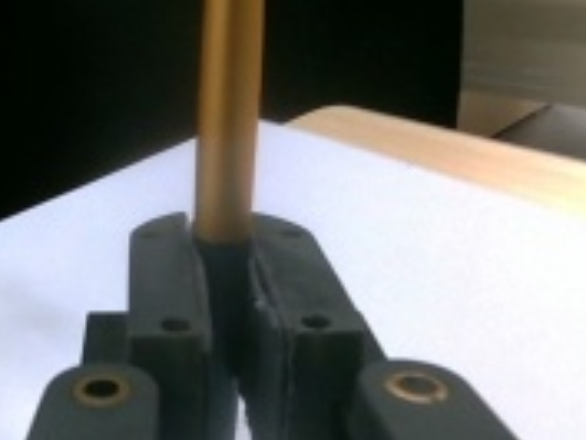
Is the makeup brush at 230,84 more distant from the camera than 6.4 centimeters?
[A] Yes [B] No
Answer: A
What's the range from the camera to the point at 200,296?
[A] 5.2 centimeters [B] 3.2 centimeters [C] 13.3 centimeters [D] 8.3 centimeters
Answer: D
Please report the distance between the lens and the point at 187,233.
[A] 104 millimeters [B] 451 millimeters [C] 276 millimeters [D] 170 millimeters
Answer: A
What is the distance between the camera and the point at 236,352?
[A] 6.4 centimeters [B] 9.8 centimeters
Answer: B
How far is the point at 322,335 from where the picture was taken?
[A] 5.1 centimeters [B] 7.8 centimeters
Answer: B
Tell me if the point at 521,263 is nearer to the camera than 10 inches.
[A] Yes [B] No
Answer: B
